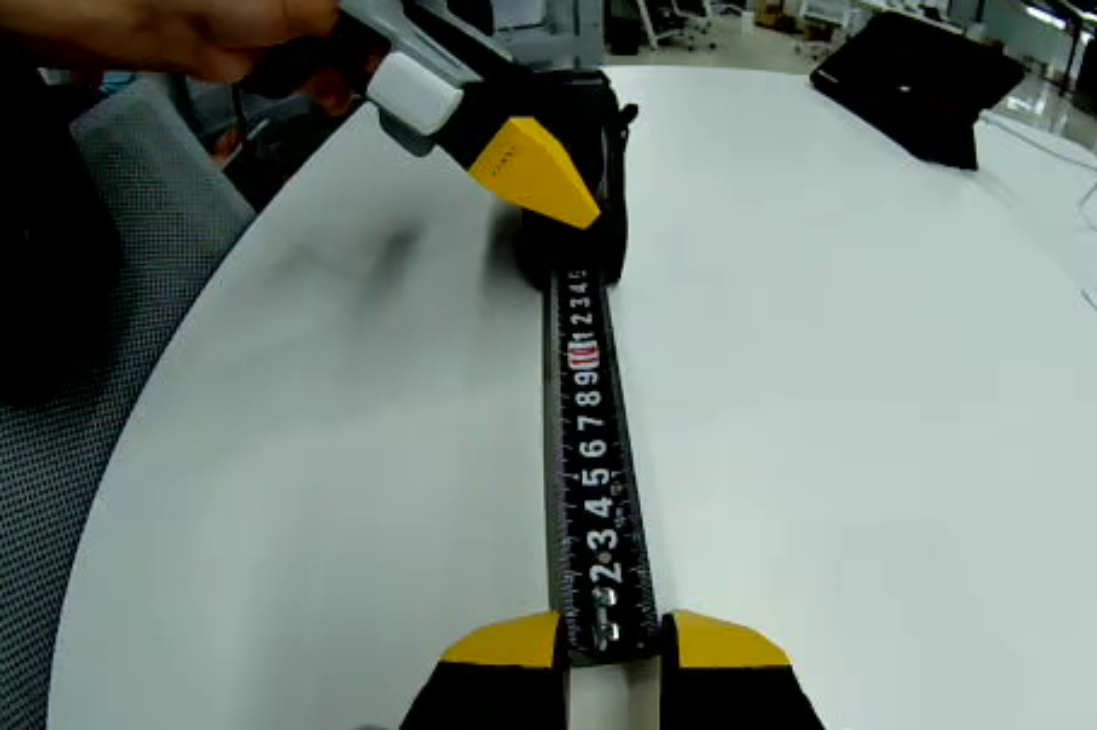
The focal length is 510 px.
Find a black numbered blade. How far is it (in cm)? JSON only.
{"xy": [598, 557], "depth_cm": 12.1}
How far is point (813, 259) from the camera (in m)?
0.248
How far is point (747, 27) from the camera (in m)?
3.925
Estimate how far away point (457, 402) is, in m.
0.182
